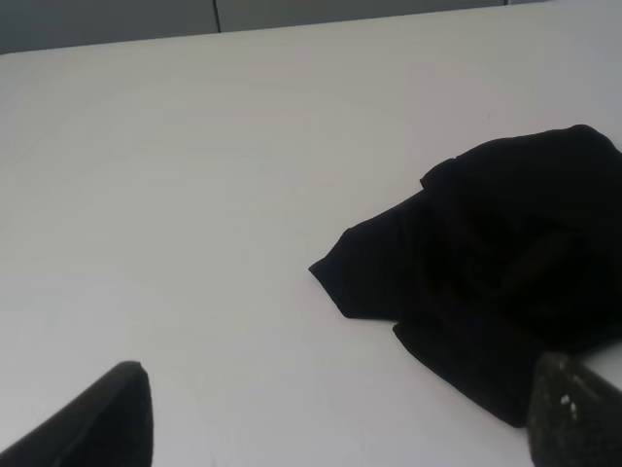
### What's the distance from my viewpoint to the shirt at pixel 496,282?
Around 39.0 centimetres.

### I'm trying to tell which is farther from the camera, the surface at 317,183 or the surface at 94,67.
It would be the surface at 94,67.

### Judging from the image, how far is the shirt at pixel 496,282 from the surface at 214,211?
Roughly 23.9 centimetres in a straight line.

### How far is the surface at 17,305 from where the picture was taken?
Close to 44.8 centimetres.

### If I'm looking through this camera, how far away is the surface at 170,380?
Its depth is about 40.6 centimetres.

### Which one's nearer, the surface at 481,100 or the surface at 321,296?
The surface at 321,296.

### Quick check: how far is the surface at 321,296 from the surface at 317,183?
11.9 centimetres

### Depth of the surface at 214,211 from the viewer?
The depth is 50.4 centimetres.

